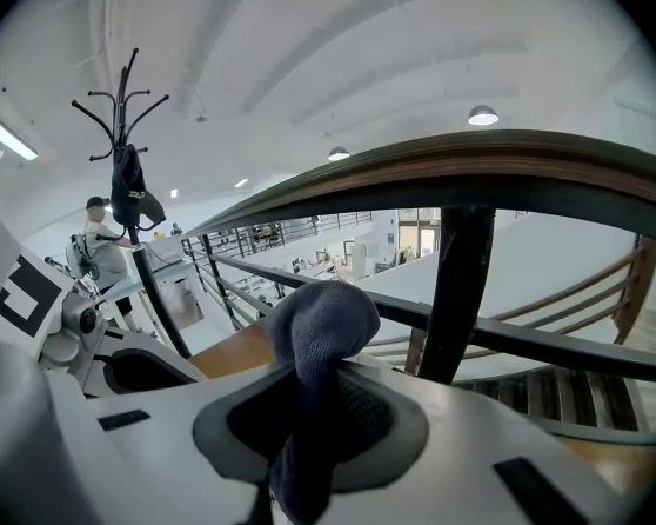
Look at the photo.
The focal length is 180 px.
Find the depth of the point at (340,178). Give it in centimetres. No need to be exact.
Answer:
22 centimetres
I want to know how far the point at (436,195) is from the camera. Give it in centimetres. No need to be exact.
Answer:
17 centimetres
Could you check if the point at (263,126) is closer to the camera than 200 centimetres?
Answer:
Nope
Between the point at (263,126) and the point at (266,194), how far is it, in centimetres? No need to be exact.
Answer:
560 centimetres
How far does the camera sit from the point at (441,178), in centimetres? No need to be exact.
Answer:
16 centimetres
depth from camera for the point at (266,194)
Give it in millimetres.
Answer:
345 millimetres
